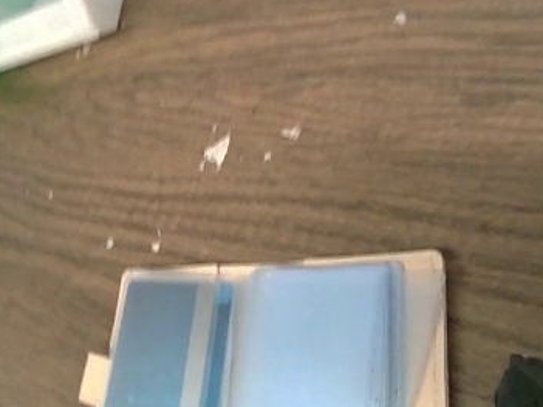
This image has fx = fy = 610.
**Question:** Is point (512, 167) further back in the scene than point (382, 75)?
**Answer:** Nope

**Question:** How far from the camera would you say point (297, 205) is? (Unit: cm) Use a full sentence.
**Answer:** The camera depth at point (297, 205) is 27.9cm.

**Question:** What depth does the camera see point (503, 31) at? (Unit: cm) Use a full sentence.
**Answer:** Measured from the camera, point (503, 31) is 26.3cm away.

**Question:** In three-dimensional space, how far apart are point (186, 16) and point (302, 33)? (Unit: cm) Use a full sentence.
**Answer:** distance from point (186, 16) to point (302, 33) is roughly 9.1cm

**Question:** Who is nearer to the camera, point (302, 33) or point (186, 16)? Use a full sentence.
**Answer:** For point (302, 33) versus point (186, 16), closer to the camera is point (302, 33).

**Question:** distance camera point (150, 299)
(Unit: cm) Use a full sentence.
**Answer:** The camera depth at point (150, 299) is 28.0cm.

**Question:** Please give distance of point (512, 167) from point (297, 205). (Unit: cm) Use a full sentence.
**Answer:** Taking depth into account, point (512, 167) and point (297, 205) are 9.1cm apart.

